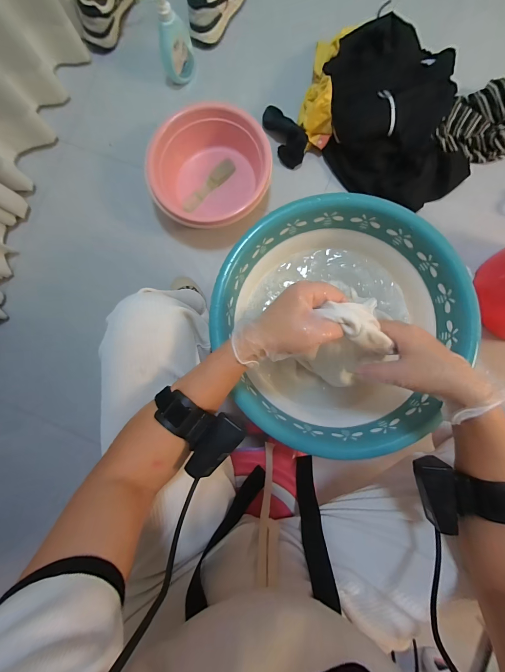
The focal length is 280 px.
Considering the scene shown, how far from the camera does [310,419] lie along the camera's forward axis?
48.9 centimetres

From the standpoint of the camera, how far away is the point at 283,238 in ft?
1.457

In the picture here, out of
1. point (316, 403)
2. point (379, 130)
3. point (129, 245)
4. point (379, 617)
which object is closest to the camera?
point (379, 617)

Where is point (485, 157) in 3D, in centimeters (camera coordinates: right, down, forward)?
(64.0, -49.2, 75.8)

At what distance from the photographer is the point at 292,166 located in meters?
0.809

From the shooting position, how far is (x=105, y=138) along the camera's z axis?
97.7 cm

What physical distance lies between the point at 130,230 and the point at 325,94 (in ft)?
2.775

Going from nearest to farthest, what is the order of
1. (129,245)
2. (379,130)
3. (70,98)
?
(379,130) < (70,98) < (129,245)

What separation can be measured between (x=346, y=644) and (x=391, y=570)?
174mm

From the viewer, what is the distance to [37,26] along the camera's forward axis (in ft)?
2.432

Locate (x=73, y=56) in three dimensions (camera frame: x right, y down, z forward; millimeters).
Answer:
(-538, -840, 829)

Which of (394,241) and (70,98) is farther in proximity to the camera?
(70,98)

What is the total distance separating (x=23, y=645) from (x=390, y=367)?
34.4cm

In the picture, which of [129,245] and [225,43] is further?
[129,245]

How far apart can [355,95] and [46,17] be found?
2.814 feet

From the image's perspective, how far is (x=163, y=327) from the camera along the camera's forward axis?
32.9cm

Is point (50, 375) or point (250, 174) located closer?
point (250, 174)

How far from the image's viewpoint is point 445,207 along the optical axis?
77.2cm

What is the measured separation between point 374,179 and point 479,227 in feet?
1.056

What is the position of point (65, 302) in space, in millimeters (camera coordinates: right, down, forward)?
(-656, -119, 969)

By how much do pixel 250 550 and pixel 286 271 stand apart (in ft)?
1.393

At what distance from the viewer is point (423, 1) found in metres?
0.870

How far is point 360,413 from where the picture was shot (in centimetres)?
49.9
